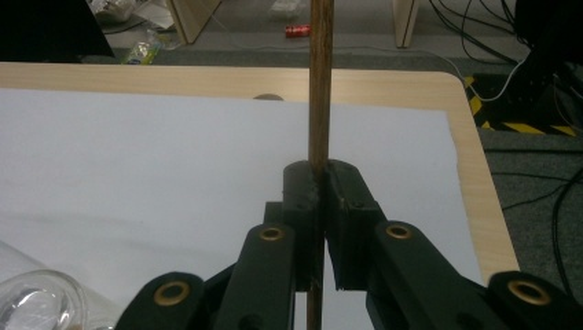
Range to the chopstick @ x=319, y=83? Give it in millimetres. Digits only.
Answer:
80
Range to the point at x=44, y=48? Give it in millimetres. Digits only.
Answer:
1361
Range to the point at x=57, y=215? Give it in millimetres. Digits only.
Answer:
285
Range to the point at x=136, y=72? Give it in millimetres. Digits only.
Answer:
459
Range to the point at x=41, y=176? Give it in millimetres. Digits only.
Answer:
316
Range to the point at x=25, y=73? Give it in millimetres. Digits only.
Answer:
482
